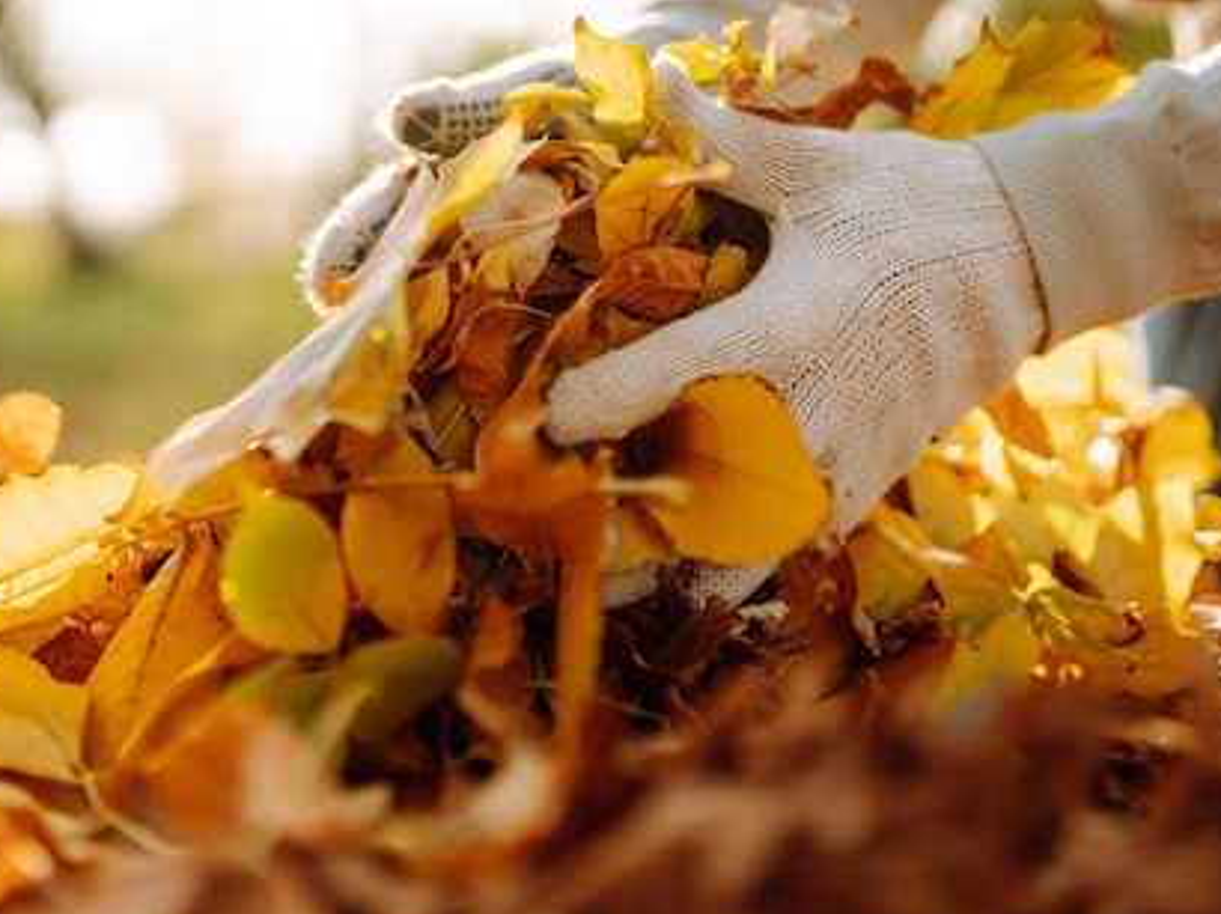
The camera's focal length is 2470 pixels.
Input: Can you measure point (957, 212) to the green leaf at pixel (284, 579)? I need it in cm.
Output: Roughly 33.7cm
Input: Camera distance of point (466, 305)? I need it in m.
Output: Roughly 0.868m
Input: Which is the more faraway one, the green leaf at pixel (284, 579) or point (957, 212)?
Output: Point (957, 212)
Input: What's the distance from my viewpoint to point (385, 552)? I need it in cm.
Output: Roughly 79.6cm
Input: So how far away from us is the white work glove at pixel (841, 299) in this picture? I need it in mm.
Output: Roughly 906mm
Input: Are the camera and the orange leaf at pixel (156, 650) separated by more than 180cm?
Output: No
